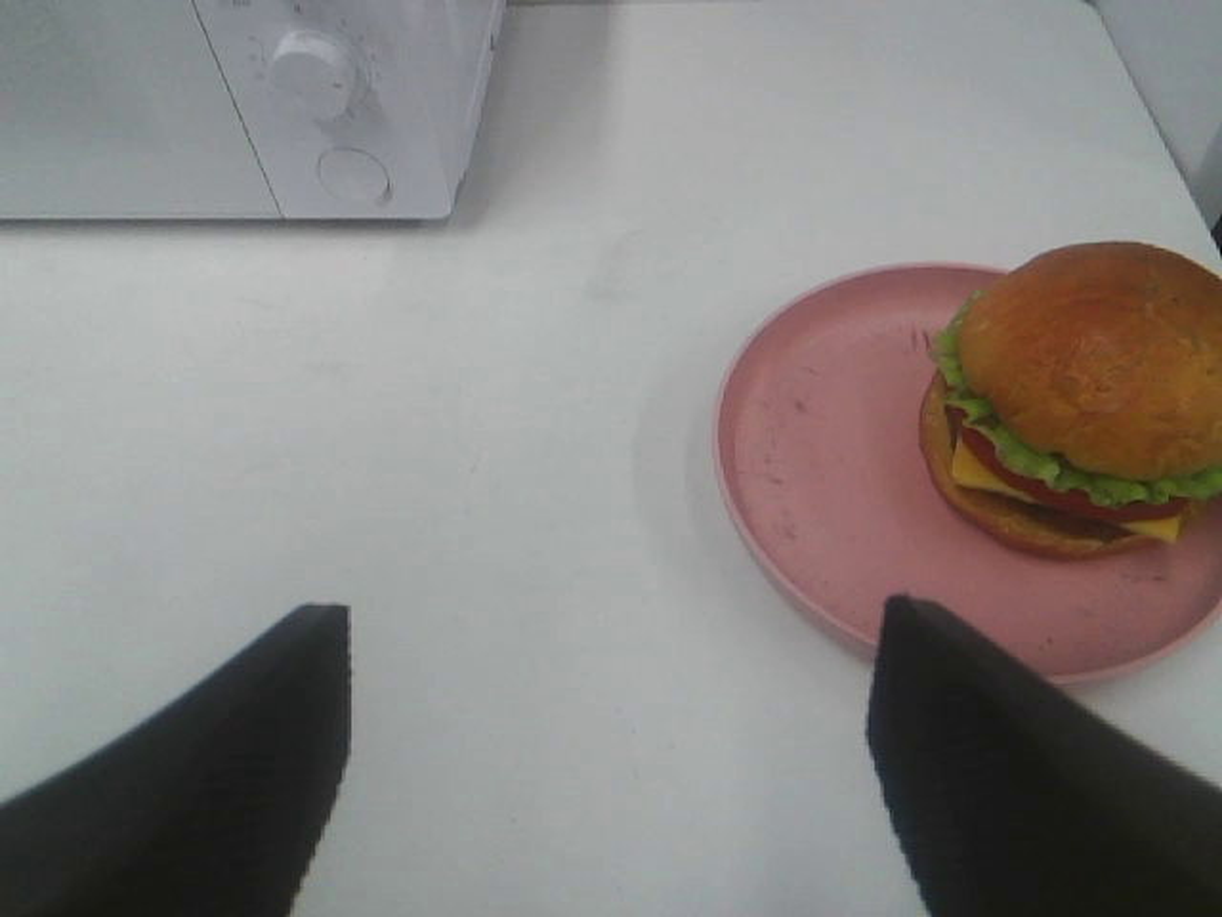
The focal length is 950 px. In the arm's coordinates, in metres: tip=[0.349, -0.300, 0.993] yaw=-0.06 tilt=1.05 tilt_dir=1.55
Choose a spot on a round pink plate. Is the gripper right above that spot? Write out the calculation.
Round pink plate: pixel (841, 469)
Where the gripper would land: below the picture
Error right in the picture ≈ 0.093 m
Error up in the picture ≈ 0.192 m
Picture right, in the arm's axes = (cos(yaw), sin(yaw)) = (cos(-0.06), sin(-0.06)) = (0.998, -0.060)
Picture up, in the arm's axes = (-sin(yaw), cos(yaw)) = (0.060, 0.998)
Move = error right × picture right + error up × picture up = 0.093 × (0.998, -0.060) + 0.192 × (0.060, 0.998) = (0.104, 0.186) m
New position = tip + move = (0.349, -0.300) + (0.104, 0.186) = (0.453, -0.114) m
Distance to move = √(0.104² + 0.186²) = 0.213 m
Lined up (within 0.02 m)? 0.213 ≥ 0.02, so no
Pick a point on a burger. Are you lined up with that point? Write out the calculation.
Burger: pixel (1079, 392)
Where the gripper would land: below the picture
Error right in the picture ≈ 0.157 m
Error up in the picture ≈ 0.164 m
Picture right, in the arm's axes = (cos(yaw), sin(yaw)) = (cos(-0.06), sin(-0.06)) = (0.998, -0.060)
Picture up, in the arm's axes = (-sin(yaw), cos(yaw)) = (0.060, 0.998)
Move = error right × picture right + error up × picture up = 0.157 × (0.998, -0.060) + 0.164 × (0.060, 0.998) = (0.167, 0.154) m
New position = tip + move = (0.349, -0.300) + (0.167, 0.154) = (0.516, -0.146) m
Distance to move = √(0.167² + 0.154²) = 0.227 m
Lined up (within 0.02 m)? 0.227 ≥ 0.02, so no
